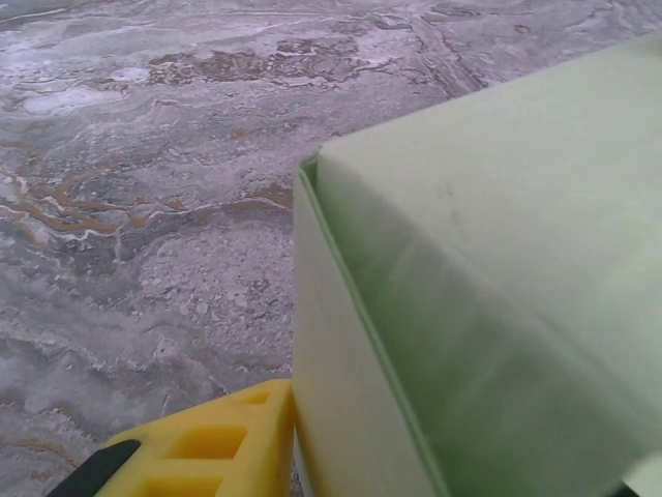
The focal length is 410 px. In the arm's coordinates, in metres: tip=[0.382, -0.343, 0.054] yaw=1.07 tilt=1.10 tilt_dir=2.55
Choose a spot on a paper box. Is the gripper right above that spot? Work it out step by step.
Paper box: pixel (479, 232)
Where the gripper would land: (341, 402)
Gap right in the image ≈ 0.013 m
Gap up in the image ≈ 0.012 m
Image right, in the arm's axes = (cos(yaw), sin(yaw)) = (cos(1.07), sin(1.07)) = (0.480, 0.877)
Image up, in the arm's axes = (-sin(yaw), cos(yaw)) = (-0.877, 0.480)
Move = gap right × image right + gap up × image up = 0.013 × (0.480, 0.877) + 0.012 × (-0.877, 0.480) = (-0.004, 0.017) m
New position = tip + move = (0.382, -0.343) + (-0.004, 0.017) = (0.378, -0.326) m
Distance to move = √((-0.004)² + 0.017²) = 0.017 m
Lined up (within 0.02 m)? 0.017 < 0.02, so yes
